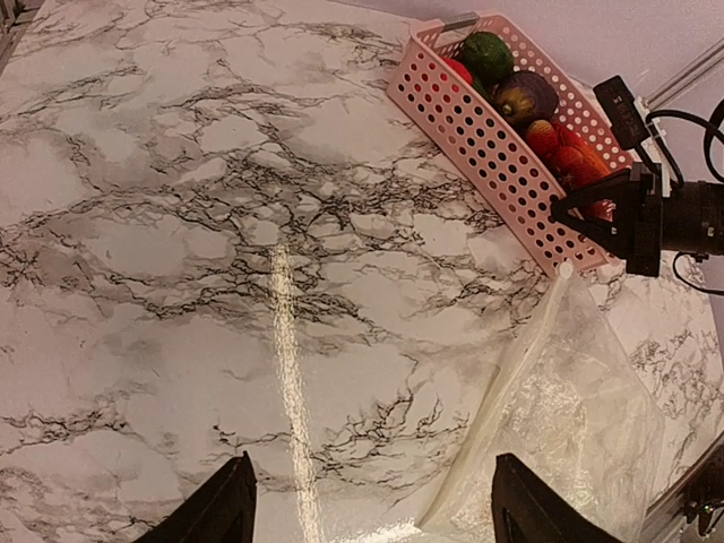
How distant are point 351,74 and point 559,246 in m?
0.28

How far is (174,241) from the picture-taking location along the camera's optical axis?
0.26m

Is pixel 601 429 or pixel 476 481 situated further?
pixel 601 429

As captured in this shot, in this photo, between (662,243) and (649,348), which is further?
(649,348)

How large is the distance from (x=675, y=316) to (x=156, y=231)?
2.275 feet

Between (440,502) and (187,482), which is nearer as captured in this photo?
(187,482)

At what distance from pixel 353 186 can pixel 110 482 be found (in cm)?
29.9

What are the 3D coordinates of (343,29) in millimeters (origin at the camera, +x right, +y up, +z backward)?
(-31, 298, -390)

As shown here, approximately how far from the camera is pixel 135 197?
252mm

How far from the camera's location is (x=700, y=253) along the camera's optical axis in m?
0.22

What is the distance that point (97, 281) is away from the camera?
22.5cm

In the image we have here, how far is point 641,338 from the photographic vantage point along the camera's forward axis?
0.42 metres

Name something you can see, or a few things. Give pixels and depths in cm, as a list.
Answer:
- white marble-patterned table (171, 226): 25.7 cm
- pink slotted plastic basket (487, 148): 33.1 cm
- round green pepper (487, 51): 36.0 cm
- whitish press-strip zipper (503, 386): 30.6 cm

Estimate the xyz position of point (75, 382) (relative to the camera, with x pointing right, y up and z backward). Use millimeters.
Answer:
(-200, -70, -200)

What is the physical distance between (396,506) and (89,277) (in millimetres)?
280

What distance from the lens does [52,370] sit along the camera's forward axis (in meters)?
0.20

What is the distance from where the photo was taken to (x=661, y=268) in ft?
1.62

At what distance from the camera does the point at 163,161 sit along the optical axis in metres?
0.27
